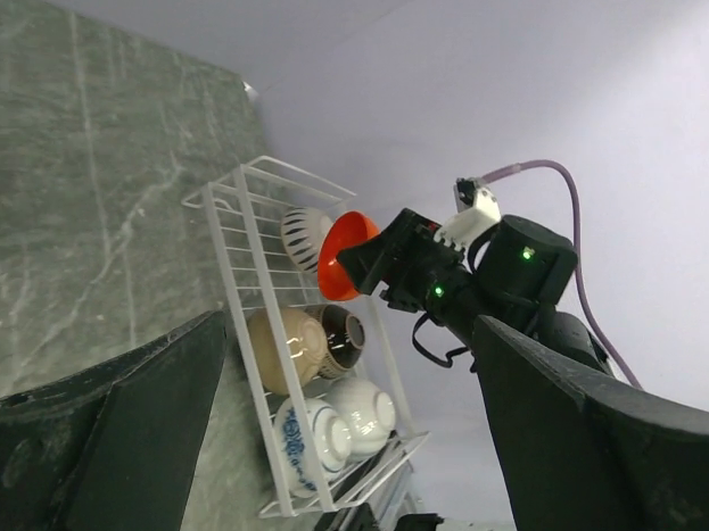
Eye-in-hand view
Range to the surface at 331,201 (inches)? That's 29.3 in.
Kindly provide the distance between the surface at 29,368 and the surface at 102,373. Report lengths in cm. Roughly 34.2 cm.
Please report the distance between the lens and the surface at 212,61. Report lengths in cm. Its depth is about 73.7 cm.
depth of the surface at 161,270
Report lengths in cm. Around 50.5 cm.
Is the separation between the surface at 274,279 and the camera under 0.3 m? No.
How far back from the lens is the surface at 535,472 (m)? 0.098 m or so.
